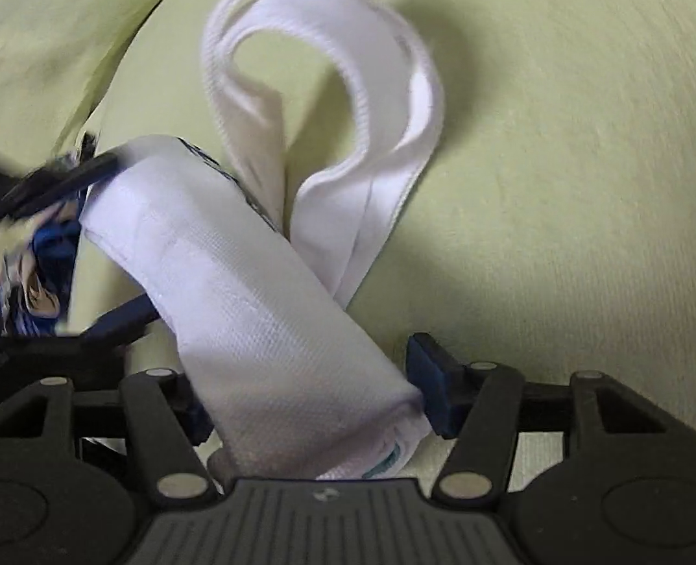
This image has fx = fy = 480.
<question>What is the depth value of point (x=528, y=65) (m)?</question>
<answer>0.140</answer>
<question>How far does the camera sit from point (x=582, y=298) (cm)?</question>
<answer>12.6</answer>
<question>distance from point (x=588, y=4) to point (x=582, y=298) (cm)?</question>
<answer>9.2</answer>
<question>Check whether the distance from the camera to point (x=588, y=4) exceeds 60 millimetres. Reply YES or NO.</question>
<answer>YES</answer>
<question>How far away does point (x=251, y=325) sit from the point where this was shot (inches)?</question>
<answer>5.0</answer>
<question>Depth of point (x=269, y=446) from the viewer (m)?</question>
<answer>0.113</answer>
